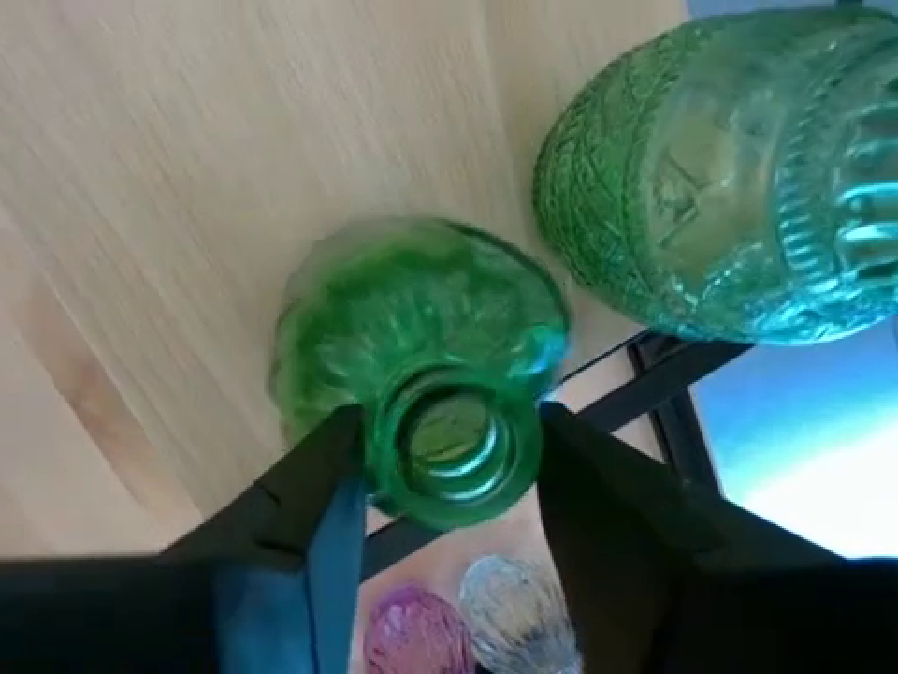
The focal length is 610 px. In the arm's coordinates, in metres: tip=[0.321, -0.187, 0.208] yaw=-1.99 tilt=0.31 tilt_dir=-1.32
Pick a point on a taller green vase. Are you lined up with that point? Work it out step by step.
Taller green vase: at (758, 178)
Where the gripper would land: (440, 440)
Gap right in the image ≈ 0.056 m
Gap up in the image ≈ 0.047 m
Image right, in the arm's axes = (cos(yaw), sin(yaw)) = (cos(-1.99), sin(-1.99)) = (-0.407, -0.913)
Image up, in the arm's axes = (-sin(yaw), cos(yaw)) = (0.913, -0.407)
Move = gap right × image right + gap up × image up = 0.056 × (-0.407, -0.913) + 0.047 × (0.913, -0.407) = (0.020, -0.070) m
Goal = tip + move = (0.321, -0.187) + (0.020, -0.070) = (0.341, -0.257) m
Length of the move = √(0.020² + (-0.070)²) = 0.073 m
Lined up (within 0.02 m)? 0.073 ≥ 0.02, so no
